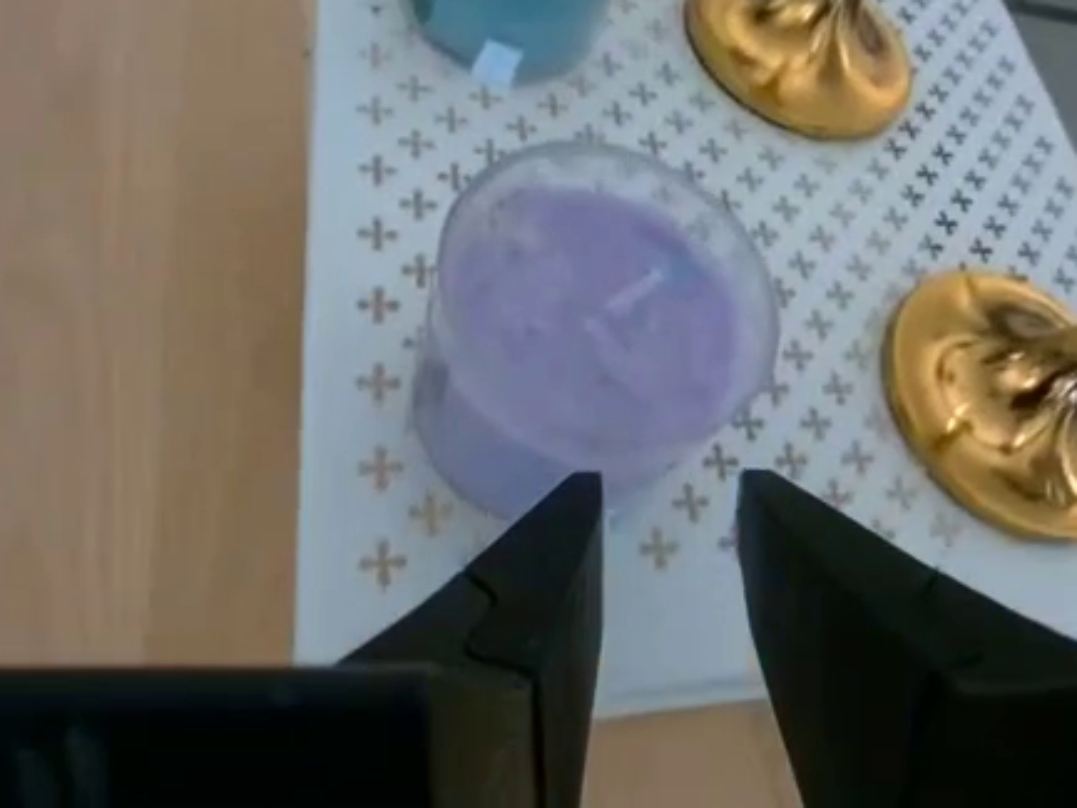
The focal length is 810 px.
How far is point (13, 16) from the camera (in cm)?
31.8
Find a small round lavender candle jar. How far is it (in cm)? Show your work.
Pixel: (600, 339)
Endpoints: (428, 308), (773, 370)
Apparent span = sqrt((773 - 428)^2 + (370 - 308)^2) = 351 px
Physical span: about 5.2 cm
Depth = focal length * physical span / apparent span = 810 * 5.2 / 351 = 12.0 cm
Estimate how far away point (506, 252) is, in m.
0.116
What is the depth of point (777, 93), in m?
0.203
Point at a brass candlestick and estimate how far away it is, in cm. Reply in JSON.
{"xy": [799, 48], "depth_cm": 20.6}
